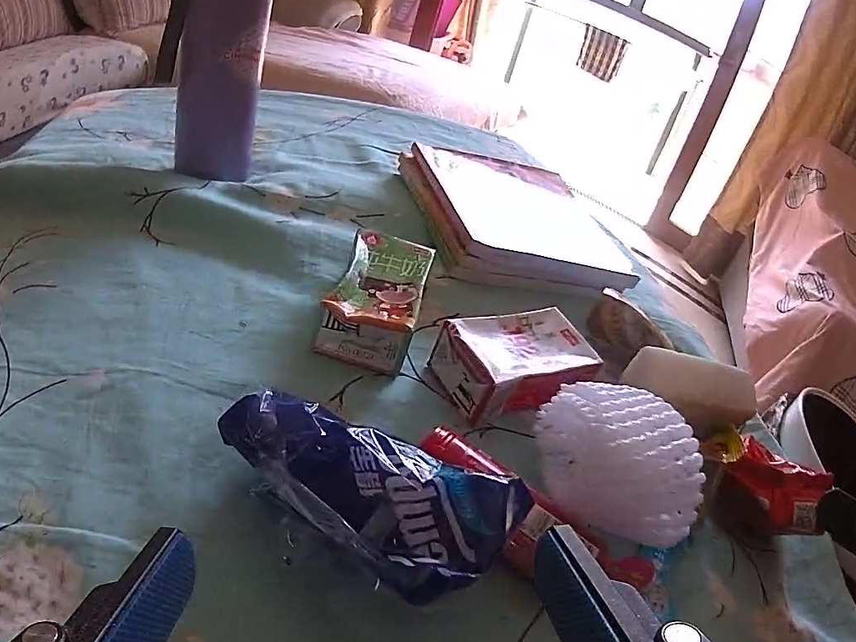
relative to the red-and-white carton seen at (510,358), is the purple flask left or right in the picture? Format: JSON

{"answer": "left"}

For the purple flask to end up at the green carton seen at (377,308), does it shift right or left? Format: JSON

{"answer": "right"}

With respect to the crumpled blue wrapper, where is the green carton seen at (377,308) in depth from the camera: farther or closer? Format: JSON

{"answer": "farther"}

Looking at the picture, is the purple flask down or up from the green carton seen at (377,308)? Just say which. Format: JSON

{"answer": "up"}

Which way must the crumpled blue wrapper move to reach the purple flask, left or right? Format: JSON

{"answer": "left"}

